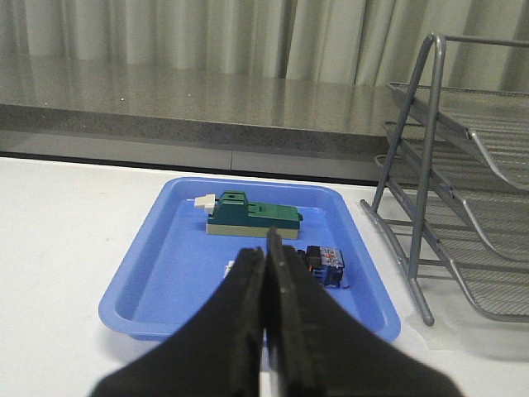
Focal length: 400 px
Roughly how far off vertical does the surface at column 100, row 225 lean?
90 deg
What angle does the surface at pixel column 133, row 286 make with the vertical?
27 deg
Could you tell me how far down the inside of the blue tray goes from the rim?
3.0 cm
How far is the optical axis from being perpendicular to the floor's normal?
25 deg
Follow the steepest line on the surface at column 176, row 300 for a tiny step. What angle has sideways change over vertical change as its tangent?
89 deg
